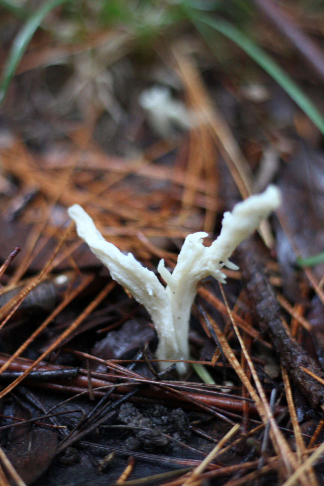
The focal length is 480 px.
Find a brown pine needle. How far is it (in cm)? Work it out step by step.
Pixel: (266, 405)
Opposite edges: (219, 285), (290, 473)
Apparent size = √((290 - 219)² + (473 - 285)²) = 201 px
Actual size ≈ 4.5 cm
Distance from the camera = focal length × actual size / apparent size = 480 × 4.5 / 201 = 10.7 cm
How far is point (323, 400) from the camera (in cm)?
11.6
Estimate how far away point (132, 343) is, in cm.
13.5
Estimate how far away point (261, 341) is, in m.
0.14
